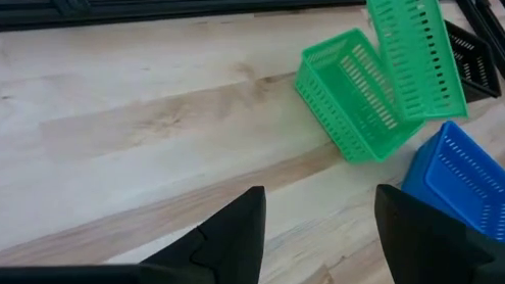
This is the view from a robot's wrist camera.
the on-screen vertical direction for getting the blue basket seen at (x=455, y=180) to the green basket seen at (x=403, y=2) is up
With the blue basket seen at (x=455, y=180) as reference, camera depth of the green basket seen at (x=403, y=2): closer.
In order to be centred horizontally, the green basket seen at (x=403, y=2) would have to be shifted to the left.
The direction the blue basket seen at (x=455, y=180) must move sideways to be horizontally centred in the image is left.
